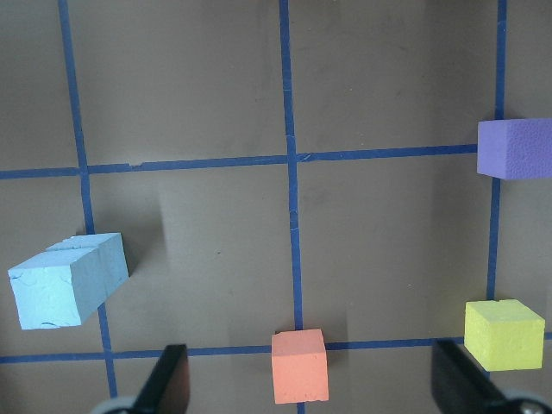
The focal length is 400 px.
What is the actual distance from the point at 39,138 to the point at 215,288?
0.27m

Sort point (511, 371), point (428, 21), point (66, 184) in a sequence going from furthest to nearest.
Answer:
point (511, 371)
point (66, 184)
point (428, 21)

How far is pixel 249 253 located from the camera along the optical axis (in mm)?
486

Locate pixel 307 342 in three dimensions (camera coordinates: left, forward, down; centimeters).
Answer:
(-3.5, 46.9, 15.9)

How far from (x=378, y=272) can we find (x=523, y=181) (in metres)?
0.20

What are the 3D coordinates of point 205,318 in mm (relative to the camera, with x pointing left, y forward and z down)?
(90, 502, 140)

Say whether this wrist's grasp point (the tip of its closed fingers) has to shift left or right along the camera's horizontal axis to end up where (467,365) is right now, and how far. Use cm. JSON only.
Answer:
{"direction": "right", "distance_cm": 4.7}

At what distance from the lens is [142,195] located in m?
0.48

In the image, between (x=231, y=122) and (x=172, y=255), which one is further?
(x=172, y=255)

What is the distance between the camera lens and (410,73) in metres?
0.45

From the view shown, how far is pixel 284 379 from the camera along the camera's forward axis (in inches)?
17.62

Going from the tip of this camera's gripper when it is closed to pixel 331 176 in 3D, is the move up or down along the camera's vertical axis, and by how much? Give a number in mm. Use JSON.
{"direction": "up", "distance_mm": 93}

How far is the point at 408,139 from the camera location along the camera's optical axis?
45.9cm

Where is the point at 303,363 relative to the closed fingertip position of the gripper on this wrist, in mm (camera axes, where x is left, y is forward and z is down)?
(-16, 285, 116)

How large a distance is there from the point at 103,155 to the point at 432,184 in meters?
0.39

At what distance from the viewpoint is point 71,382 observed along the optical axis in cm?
52.1

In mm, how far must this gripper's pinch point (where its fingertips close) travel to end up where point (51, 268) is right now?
307

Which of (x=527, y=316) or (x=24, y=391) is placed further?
(x=24, y=391)

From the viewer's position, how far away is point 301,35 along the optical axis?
1.448ft

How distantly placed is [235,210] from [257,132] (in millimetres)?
96

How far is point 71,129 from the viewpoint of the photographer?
1.520ft

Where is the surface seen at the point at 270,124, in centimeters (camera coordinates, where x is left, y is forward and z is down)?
(0.8, 45.9, -9.4)

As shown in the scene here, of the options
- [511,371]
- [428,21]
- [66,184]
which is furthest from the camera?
[511,371]

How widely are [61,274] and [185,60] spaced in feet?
0.85

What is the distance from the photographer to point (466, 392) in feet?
0.39

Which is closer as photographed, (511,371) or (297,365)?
(297,365)

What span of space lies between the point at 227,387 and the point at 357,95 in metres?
0.40
